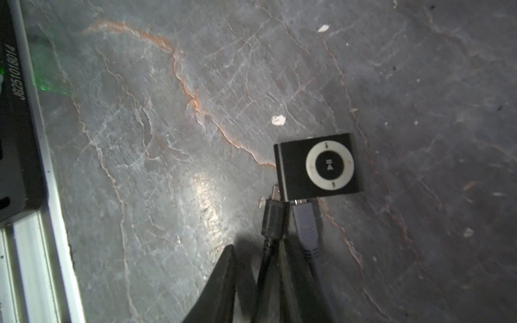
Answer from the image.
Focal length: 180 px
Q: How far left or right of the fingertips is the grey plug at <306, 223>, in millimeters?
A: right: 26 mm
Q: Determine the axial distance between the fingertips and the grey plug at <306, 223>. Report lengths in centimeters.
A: 0.7 cm
